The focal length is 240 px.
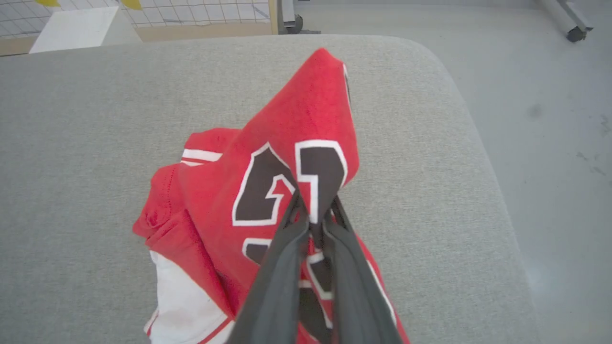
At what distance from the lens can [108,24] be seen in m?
0.650

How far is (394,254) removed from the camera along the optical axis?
217 millimetres

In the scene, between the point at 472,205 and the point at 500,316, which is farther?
the point at 472,205

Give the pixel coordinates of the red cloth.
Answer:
[287, 144]

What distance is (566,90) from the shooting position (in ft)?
2.450

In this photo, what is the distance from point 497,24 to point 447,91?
898 millimetres

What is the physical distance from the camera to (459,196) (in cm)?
24.6

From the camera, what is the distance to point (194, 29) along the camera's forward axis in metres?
0.774

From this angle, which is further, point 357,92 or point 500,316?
point 357,92

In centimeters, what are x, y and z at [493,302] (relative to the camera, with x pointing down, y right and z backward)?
(11.9, 16.9, -20.8)

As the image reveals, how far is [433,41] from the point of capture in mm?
834

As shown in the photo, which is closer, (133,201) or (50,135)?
(133,201)

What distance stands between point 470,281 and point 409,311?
0.066m

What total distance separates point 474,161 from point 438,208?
0.267 ft

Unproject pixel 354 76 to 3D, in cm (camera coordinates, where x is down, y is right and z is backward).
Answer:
(-12.2, 6.1, -30.1)

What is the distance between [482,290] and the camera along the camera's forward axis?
0.694 ft

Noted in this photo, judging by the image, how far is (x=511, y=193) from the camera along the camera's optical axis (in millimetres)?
604

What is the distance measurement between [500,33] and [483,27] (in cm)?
6.5
